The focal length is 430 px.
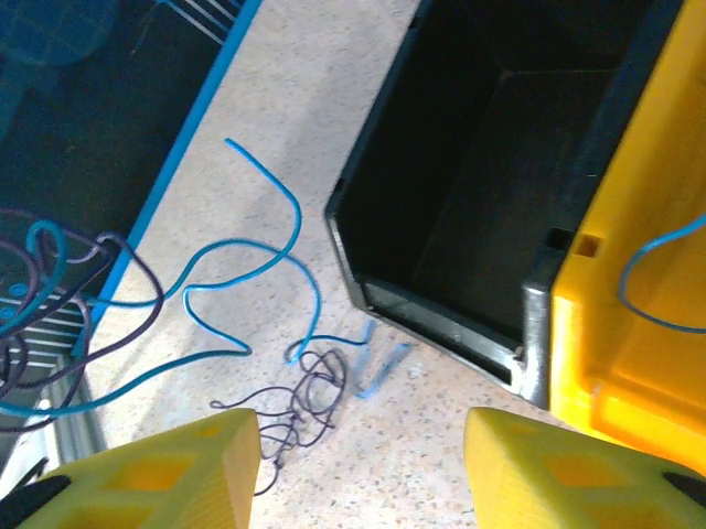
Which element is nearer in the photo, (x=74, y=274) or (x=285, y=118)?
(x=285, y=118)

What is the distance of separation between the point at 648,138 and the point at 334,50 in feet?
1.10

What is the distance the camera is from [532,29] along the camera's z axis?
0.717 feet

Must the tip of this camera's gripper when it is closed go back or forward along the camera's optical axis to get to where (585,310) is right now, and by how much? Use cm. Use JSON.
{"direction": "forward", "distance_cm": 3.9}

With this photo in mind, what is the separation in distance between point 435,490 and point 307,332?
0.14 meters

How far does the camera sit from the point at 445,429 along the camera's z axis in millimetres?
227

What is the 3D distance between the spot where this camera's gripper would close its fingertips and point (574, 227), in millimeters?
93

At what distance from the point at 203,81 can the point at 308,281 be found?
0.44 m

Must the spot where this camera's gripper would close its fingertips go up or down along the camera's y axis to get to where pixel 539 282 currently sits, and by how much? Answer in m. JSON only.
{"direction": "up", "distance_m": 0.030}

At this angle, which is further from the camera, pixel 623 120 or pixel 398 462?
pixel 398 462

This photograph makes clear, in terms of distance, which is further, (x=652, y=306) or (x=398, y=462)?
(x=398, y=462)

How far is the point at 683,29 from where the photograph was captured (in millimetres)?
131

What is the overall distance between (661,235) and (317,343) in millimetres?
215

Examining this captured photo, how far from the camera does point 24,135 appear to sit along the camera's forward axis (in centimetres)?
51.8

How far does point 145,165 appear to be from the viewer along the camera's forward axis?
0.61 metres

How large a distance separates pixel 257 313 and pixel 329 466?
14.2 centimetres

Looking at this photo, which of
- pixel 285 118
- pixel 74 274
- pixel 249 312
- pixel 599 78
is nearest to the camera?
pixel 599 78

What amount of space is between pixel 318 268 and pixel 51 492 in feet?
0.89

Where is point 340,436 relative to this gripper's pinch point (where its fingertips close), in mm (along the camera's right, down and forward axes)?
(-10, 70, 176)

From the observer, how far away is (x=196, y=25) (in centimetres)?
58.3

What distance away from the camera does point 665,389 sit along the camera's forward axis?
6.54 inches

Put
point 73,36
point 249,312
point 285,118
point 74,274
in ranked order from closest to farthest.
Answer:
point 249,312, point 285,118, point 73,36, point 74,274

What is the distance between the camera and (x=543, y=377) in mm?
158

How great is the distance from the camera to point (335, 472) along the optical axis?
263mm

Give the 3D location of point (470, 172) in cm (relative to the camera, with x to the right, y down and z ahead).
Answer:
(7.0, -5.8, 25.9)

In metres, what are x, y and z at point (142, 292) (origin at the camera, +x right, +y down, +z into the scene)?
(-0.257, 0.029, 0.521)

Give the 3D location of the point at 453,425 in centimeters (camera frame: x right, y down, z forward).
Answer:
(5.2, 8.2, 22.4)
